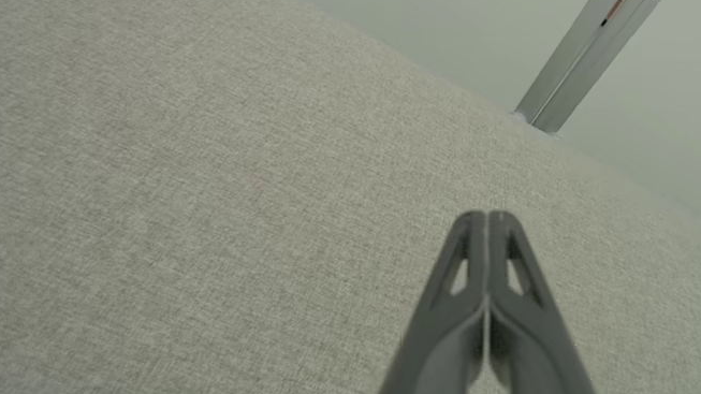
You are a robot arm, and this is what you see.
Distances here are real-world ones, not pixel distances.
Query: Pixel (432, 48) to pixel (340, 311), how far?
Result: ~57.2cm.
Query: Is pixel (242, 298) or pixel (432, 48) the nearer one?
Result: Pixel (242, 298).
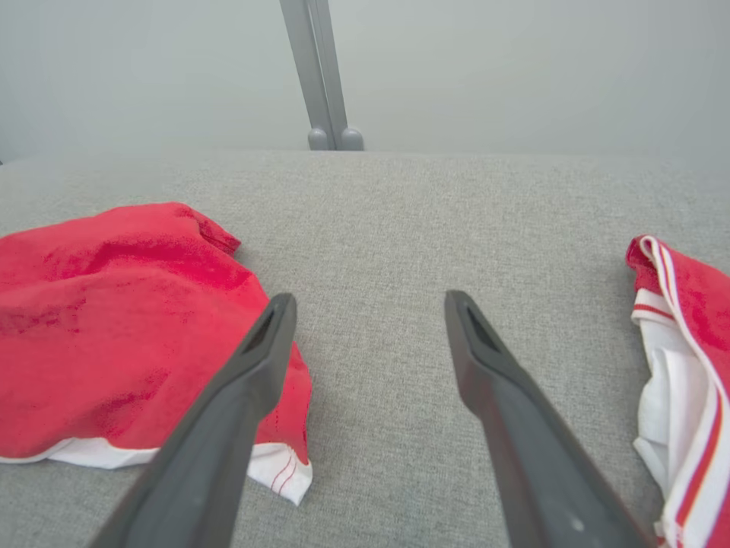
Query: Pixel (236, 190) to pixel (333, 379), how far?
Result: ~22.7cm.
Query: Is pixel (236, 190) or pixel (333, 379) the nearer one?
Result: Pixel (333, 379).
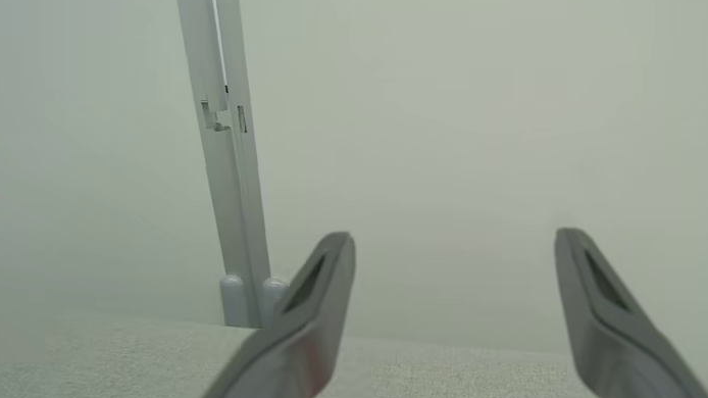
Query: Pixel (157, 162) to pixel (704, 218), how far?
Result: ~74.9cm.
Query: Is pixel (636, 27) or pixel (157, 162) the nearer one?
Result: Pixel (636, 27).
